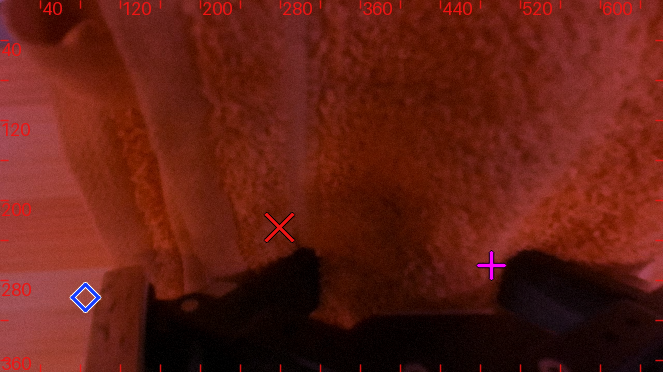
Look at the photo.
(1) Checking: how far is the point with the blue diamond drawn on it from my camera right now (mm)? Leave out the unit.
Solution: 142
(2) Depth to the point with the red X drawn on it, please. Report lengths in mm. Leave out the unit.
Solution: 112
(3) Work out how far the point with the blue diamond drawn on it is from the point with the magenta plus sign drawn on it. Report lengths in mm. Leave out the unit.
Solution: 142
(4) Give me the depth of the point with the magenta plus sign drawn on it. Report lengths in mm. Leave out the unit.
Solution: 107
